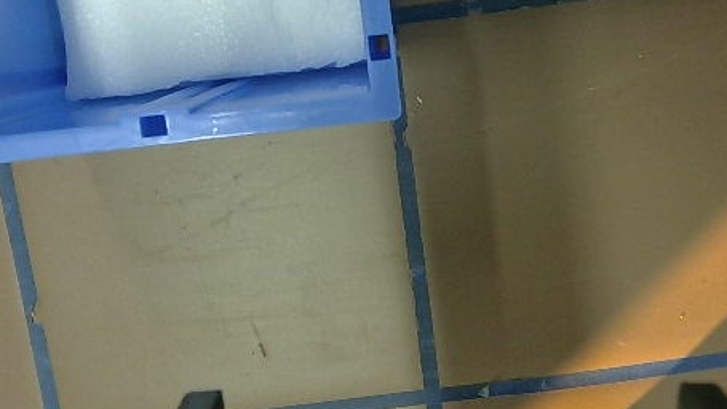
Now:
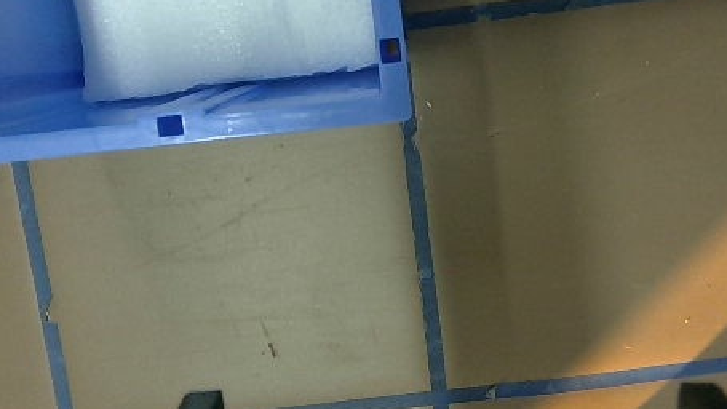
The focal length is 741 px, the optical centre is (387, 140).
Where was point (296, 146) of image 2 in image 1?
[285, 143]
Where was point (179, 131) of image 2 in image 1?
[163, 132]
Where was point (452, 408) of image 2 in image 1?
[446, 406]
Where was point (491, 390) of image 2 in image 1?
[484, 388]
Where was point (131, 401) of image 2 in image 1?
[120, 403]
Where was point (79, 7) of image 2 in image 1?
[60, 2]
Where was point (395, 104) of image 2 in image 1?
[385, 102]
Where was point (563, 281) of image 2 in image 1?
[556, 278]
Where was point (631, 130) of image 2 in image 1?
[625, 124]
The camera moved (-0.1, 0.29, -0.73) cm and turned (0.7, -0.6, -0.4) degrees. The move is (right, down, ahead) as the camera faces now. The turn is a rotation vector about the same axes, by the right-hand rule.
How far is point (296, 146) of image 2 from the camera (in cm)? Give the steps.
Match in image 1: (285, 143)
Lens distortion: small
With the camera's turn undone = (285, 143) rotated by (-0.7, 0.6, 0.4) degrees = (293, 151)
Disparity in y = 151 - 146 = 5 px, too small to triangulate
Depth ≈ 44.2 cm
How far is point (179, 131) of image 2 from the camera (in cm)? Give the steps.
Match in image 1: (163, 132)
Lens distortion: small
With the camera's turn undone = (163, 132) rotated by (-0.7, 0.6, 0.4) degrees = (171, 140)
Disparity in y = 140 - 131 = 9 px, too small to triangulate
Depth ≈ 29.6 cm
